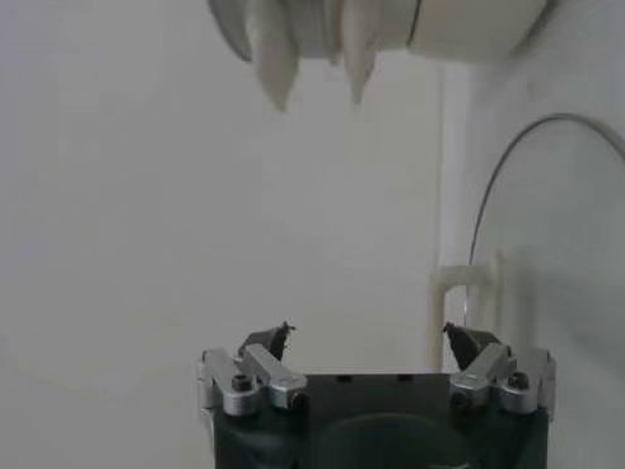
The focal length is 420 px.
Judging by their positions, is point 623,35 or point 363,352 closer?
point 623,35

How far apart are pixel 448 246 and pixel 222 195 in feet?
1.084

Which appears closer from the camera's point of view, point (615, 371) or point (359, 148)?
point (615, 371)

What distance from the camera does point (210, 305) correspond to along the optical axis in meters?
0.620

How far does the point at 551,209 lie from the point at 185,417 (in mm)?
561

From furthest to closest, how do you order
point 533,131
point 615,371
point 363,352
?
point 363,352
point 533,131
point 615,371

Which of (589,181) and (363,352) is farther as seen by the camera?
(363,352)

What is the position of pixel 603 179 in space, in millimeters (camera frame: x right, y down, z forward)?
(150, -29, 203)

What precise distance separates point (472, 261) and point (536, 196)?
14.6cm

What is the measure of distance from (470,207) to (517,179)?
0.120 meters

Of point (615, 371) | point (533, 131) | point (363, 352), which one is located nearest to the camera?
point (615, 371)

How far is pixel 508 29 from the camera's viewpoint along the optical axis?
0.290 meters

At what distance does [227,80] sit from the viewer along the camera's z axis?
63.6 centimetres

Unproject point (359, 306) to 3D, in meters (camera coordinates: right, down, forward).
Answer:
(0.071, 0.106, 0.615)

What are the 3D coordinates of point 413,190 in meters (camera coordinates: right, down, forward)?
(0.151, -0.066, 0.617)

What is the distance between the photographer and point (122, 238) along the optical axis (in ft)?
2.063

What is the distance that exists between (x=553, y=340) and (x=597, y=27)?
182mm

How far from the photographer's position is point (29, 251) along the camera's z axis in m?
0.632

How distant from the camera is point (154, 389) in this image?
24.23 inches

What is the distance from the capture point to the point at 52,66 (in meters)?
0.651

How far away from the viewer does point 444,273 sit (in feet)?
0.825

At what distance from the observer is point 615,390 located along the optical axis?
188 mm

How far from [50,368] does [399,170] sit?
0.577m
